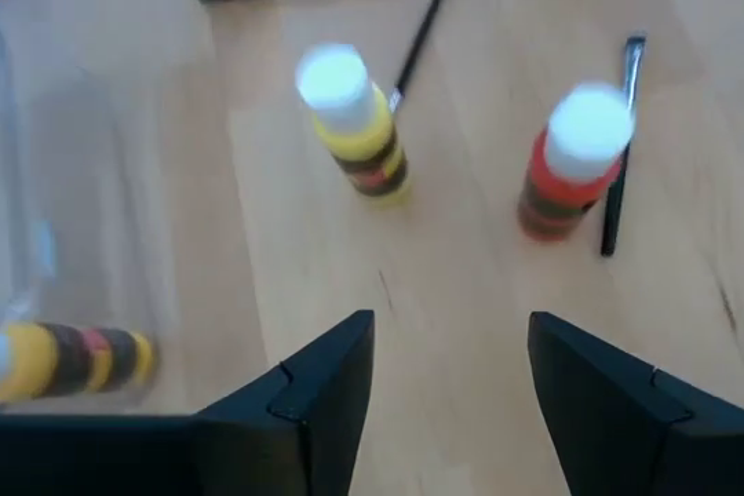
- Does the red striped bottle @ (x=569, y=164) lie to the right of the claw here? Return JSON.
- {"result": true}
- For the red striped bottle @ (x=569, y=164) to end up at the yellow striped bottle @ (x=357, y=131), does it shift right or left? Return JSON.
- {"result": "left"}
